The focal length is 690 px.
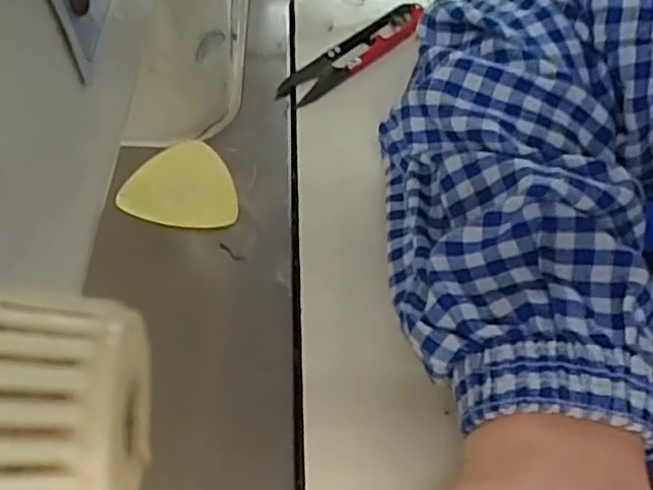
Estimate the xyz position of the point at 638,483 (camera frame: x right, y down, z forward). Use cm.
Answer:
(9.3, 7.1, 20.9)

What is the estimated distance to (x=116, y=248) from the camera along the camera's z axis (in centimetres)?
29.7

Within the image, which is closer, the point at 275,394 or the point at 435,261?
the point at 435,261

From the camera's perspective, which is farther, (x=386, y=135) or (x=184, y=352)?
(x=386, y=135)

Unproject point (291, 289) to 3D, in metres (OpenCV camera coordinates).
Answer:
(-0.015, 0.019, 0.298)

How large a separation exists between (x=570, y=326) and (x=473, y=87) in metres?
0.10

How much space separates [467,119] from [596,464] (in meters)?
0.13

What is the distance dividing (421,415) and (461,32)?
0.17m

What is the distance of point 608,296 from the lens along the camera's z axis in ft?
0.80

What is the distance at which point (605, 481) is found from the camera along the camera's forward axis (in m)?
0.21

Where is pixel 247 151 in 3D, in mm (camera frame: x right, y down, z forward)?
(-39, -46, 341)

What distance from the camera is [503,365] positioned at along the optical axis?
0.23 m

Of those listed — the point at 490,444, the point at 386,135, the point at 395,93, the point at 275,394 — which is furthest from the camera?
the point at 395,93

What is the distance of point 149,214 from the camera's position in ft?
1.01

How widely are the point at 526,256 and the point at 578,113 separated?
0.228 ft

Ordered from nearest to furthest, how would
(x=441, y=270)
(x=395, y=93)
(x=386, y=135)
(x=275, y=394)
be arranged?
(x=441, y=270) → (x=275, y=394) → (x=386, y=135) → (x=395, y=93)

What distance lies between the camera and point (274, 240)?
1.015 ft

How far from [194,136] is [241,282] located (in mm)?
93

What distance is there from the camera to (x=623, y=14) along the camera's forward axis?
272 mm

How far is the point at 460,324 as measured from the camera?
0.24m

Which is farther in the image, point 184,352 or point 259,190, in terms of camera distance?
point 259,190

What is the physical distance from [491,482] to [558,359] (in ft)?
0.15

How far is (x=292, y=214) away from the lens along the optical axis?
322 mm
